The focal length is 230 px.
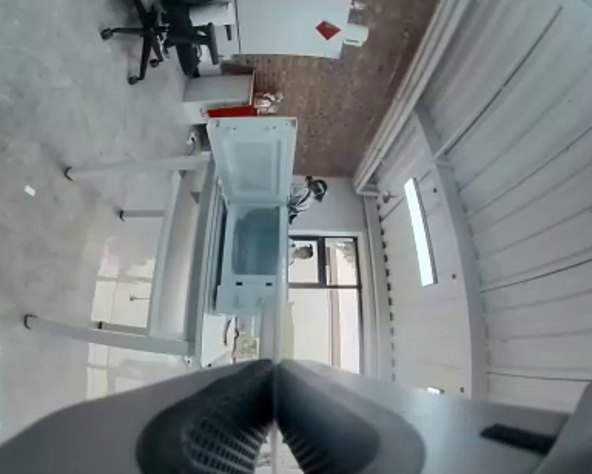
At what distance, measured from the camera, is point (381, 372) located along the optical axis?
9.874 ft

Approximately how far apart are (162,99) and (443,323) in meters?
3.390

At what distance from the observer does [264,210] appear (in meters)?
0.864

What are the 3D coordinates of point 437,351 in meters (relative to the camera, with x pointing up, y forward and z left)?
(-1.222, 2.211, -1.566)

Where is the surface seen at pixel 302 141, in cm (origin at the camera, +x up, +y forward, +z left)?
(142.0, 333.5, -11.8)

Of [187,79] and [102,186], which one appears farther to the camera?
[187,79]

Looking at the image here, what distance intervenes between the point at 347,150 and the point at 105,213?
132.50 inches

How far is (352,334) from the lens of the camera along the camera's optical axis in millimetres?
3504

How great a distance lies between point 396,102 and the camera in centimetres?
255.5

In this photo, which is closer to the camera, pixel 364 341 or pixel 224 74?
pixel 224 74

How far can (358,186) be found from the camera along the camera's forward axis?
3.849 metres

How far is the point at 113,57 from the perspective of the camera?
2.984ft

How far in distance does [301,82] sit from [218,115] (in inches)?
41.98

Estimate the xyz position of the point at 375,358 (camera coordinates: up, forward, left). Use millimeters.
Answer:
(-1821, 3203, -1229)

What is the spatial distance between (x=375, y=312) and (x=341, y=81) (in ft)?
10.485

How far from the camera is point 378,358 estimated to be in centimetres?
309.0

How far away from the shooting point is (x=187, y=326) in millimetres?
594

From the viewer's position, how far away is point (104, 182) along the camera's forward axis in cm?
99.6

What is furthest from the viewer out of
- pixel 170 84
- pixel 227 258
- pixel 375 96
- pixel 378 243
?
pixel 378 243

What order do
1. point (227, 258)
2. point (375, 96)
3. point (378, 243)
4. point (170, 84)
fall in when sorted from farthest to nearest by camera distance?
point (378, 243) → point (375, 96) → point (170, 84) → point (227, 258)

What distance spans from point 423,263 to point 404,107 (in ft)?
5.679

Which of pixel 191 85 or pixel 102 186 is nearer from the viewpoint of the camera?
pixel 102 186

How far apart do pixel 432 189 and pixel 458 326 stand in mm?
1498
